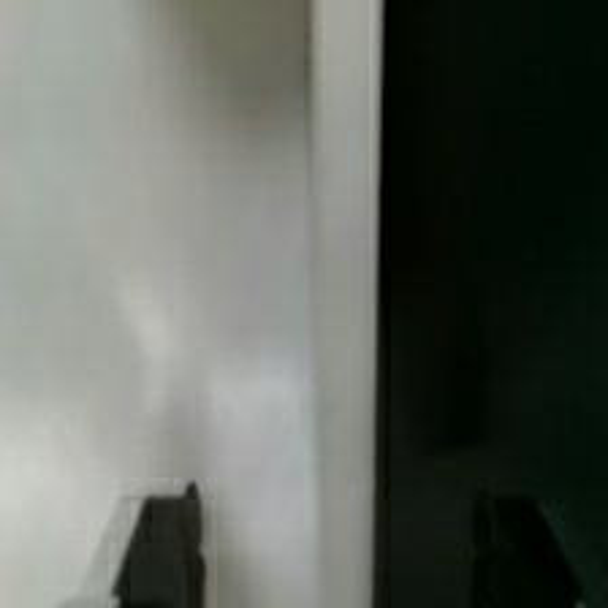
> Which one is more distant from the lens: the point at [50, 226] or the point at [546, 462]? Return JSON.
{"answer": "point at [546, 462]"}
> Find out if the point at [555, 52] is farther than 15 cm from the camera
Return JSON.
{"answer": false}
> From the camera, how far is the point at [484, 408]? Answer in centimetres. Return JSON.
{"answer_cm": 9.3}
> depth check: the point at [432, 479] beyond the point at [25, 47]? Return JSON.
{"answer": true}
